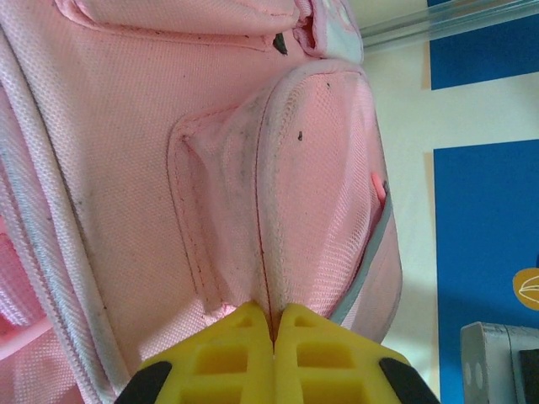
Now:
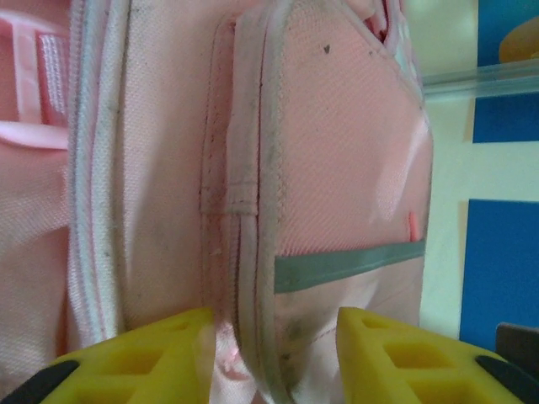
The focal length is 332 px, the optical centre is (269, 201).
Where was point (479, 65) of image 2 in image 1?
[429, 4]
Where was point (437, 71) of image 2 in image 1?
[387, 17]
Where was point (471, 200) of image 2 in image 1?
[435, 150]
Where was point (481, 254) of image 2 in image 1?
[450, 203]
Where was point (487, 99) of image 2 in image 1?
[441, 41]
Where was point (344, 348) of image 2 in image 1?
on the gripper
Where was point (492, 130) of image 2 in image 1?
[449, 73]
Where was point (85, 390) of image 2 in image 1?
on the gripper
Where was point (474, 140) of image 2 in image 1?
[433, 87]
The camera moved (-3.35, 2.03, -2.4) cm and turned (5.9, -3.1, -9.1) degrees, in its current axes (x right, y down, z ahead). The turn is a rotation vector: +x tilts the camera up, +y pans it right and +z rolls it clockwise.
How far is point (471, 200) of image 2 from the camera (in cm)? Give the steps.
In image 1: (435, 150)
Lens distortion: small
Without the rotation = (435, 150) rotated by (-5.9, 3.1, 9.1) degrees = (460, 212)
Shift in y = 212 - 200 = 12 px
Pixels from centre = 212 - 201 = 11 px
Depth = (focal length · move down - pixels from centre · move ahead) / shift = (332 · 2.03 - 11 · (-2.4)) / 12 = (673.96 - (-26.4)) / 12 = 700.36 / 12 = 58.4 cm
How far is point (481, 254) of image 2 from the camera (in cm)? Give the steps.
In image 1: (450, 203)
Lens distortion: small
Without the rotation = (450, 203) rotated by (-5.9, 3.1, 9.1) degrees = (471, 269)
Shift in y = 269 - 254 = 15 px
Pixels from centre = 269 - 201 = 68 px
Depth = (focal length · move down - pixels from centre · move ahead) / shift = (332 · 2.03 - 68 · (-2.4)) / 15 = (673.96 - (-163.2)) / 15 = 837.16 / 15 = 55.8 cm
